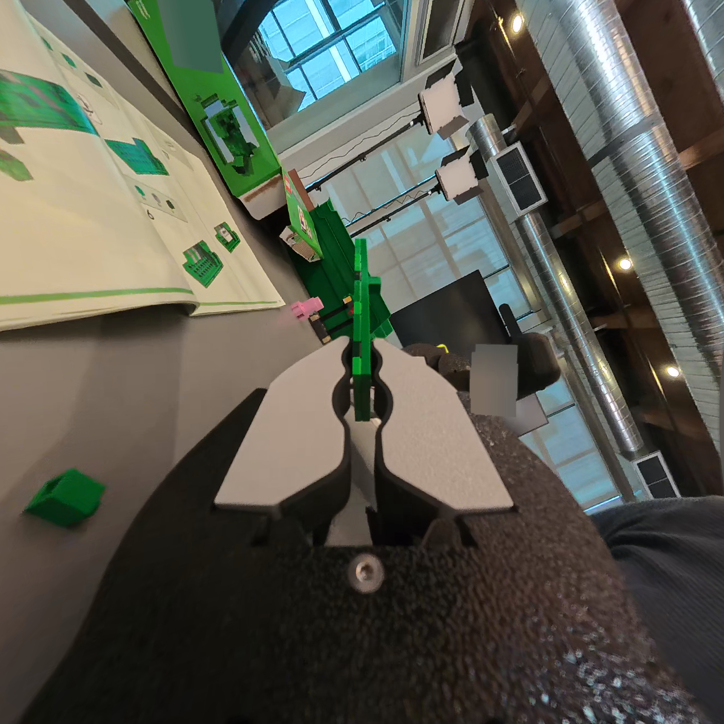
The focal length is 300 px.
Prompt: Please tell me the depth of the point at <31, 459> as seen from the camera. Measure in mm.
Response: about 75 millimeters

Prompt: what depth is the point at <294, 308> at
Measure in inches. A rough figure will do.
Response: about 17 inches

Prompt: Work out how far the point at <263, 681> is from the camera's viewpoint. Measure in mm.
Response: about 39 millimeters

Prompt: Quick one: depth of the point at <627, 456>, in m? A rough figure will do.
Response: about 3.61 meters

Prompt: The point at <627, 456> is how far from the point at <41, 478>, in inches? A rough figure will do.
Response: about 194 inches

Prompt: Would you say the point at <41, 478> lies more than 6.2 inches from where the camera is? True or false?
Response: false

